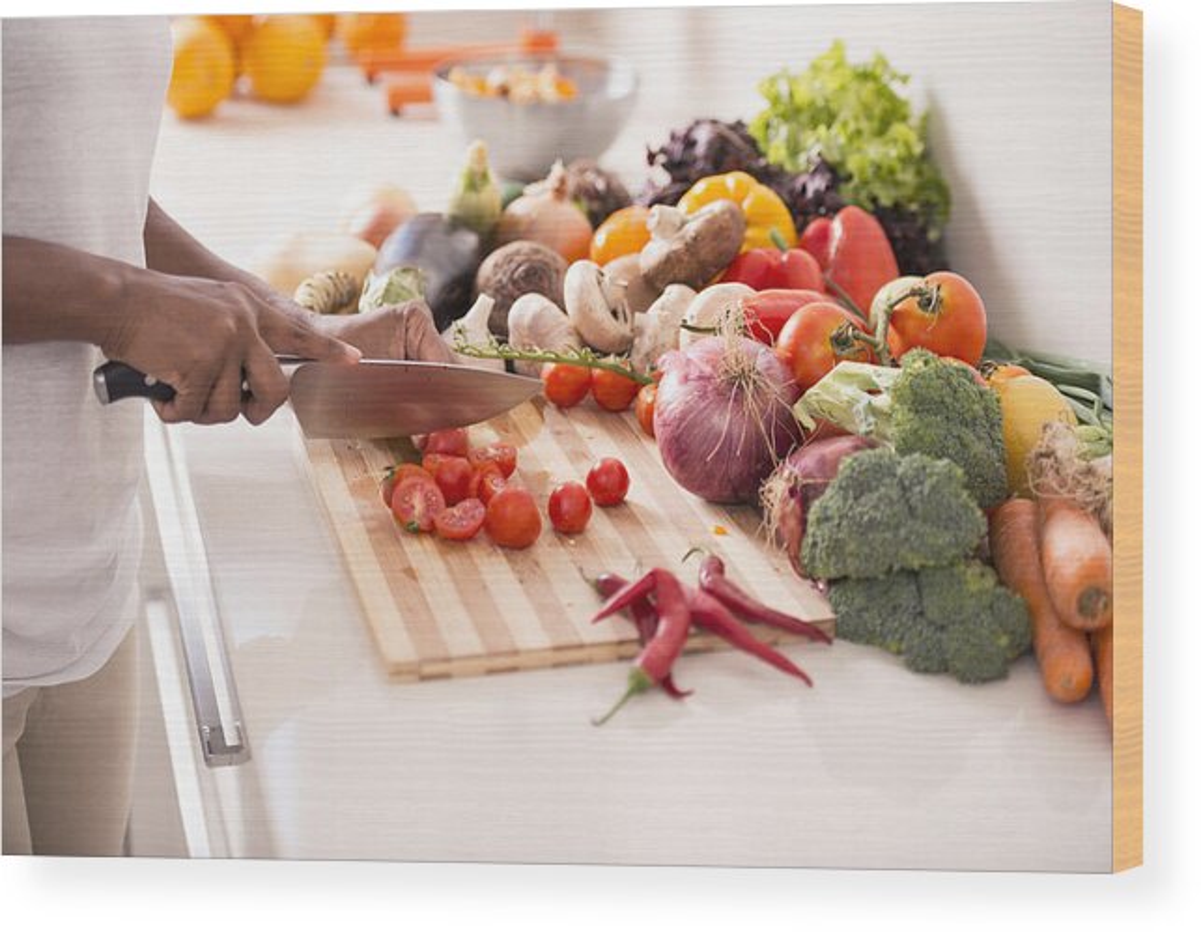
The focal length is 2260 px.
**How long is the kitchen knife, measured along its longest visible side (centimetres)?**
I'd put the kitchen knife at 33 cm.

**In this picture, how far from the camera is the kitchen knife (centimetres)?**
Looks like 171 cm.

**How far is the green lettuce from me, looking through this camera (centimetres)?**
Maybe 192 cm.

